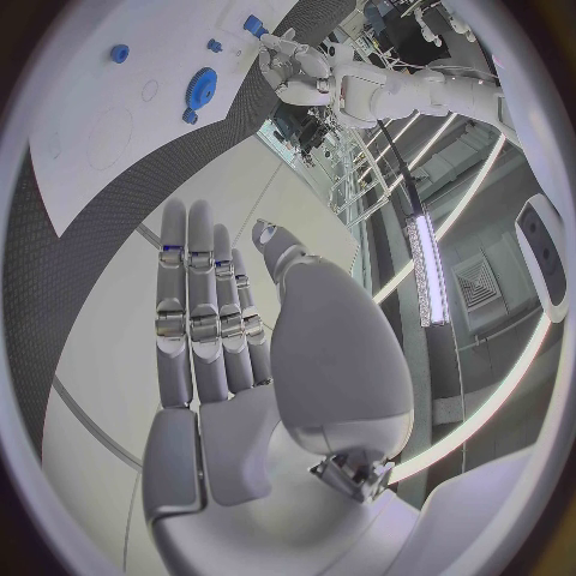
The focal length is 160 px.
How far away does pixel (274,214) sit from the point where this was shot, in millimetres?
Roughly 1006 millimetres from the viewpoint.

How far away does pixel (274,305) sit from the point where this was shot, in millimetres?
Roughly 1058 millimetres from the viewpoint.

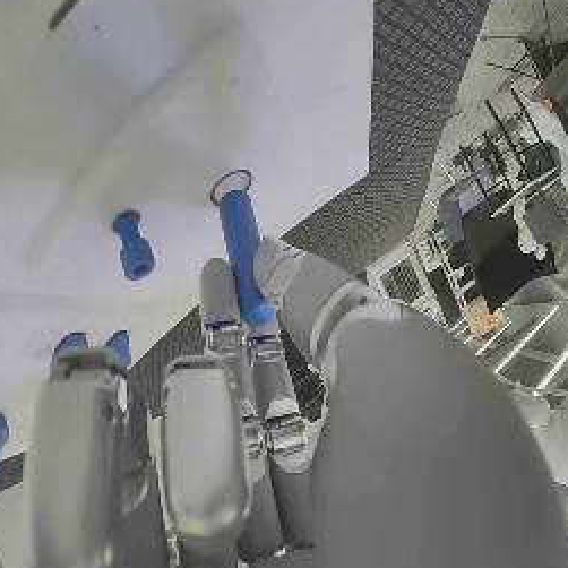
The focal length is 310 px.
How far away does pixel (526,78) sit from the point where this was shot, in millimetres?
Roughly 1545 millimetres from the viewpoint.

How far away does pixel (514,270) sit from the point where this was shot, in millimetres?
Roughly 2213 millimetres from the viewpoint.

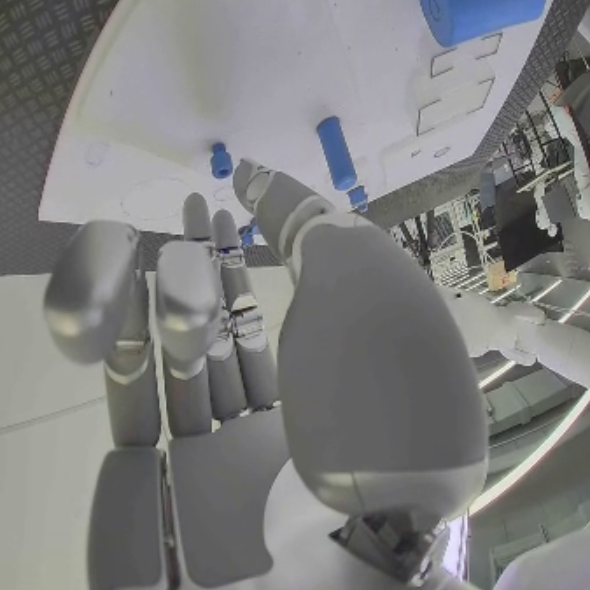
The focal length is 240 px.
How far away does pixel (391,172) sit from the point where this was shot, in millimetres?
Roughly 266 millimetres from the viewpoint.

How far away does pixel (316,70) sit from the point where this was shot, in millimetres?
Roughly 108 millimetres from the viewpoint.

